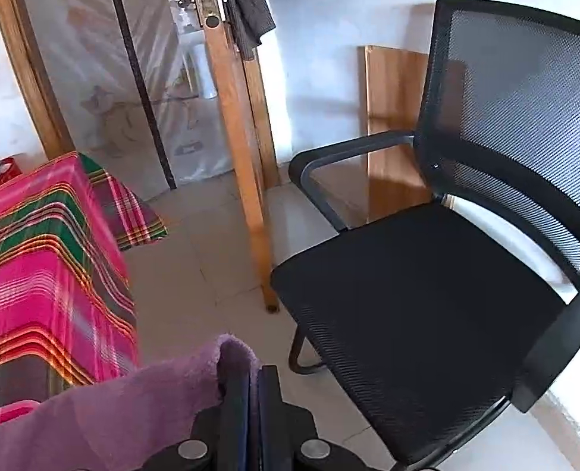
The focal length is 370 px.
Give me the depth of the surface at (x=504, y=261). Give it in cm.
62.8
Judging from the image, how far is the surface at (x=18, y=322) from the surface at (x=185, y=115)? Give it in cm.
166.9
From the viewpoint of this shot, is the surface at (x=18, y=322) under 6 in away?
No
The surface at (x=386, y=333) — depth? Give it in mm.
537
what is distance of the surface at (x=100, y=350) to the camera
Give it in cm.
30.0
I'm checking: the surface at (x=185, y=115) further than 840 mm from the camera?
Yes
